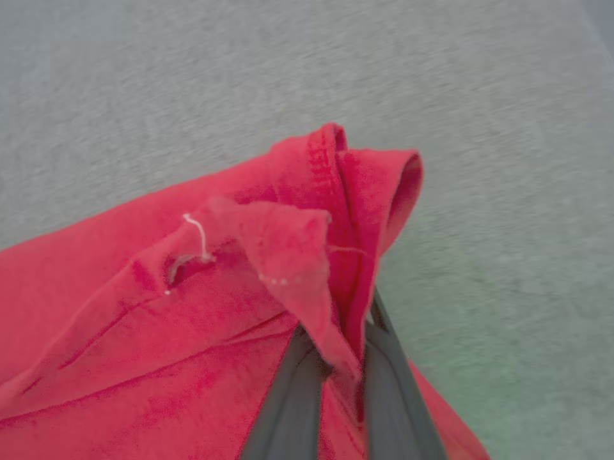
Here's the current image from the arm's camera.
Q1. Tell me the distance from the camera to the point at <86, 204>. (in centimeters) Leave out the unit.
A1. 17.1

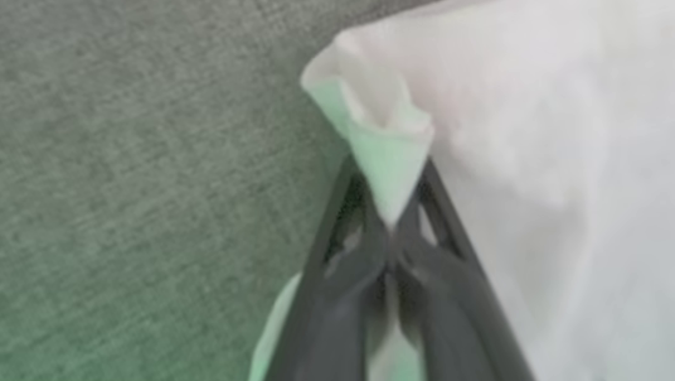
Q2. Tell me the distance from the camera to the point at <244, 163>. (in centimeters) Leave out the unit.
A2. 11.7

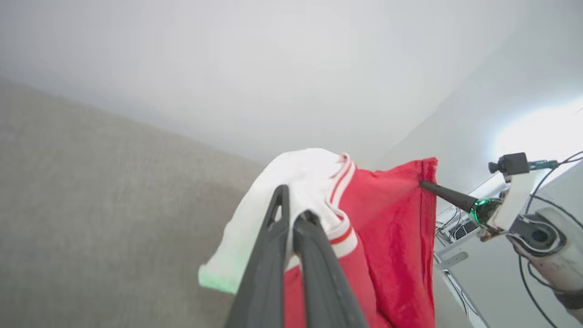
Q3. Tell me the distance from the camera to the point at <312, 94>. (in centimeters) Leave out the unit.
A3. 54.0

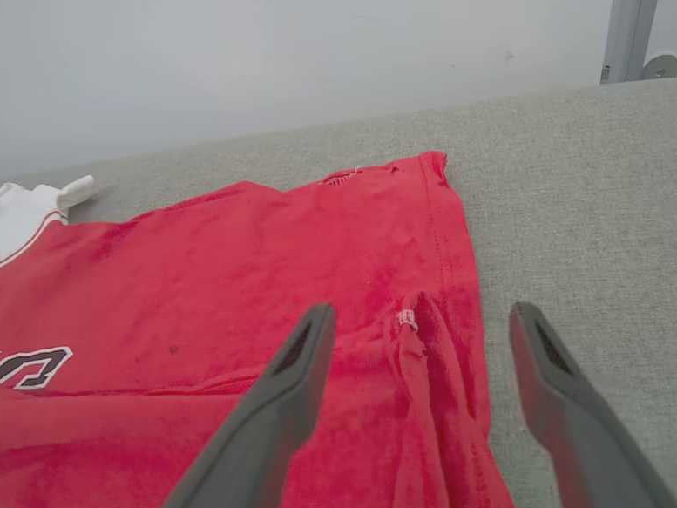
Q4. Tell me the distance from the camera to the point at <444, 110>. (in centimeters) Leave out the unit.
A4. 33.4

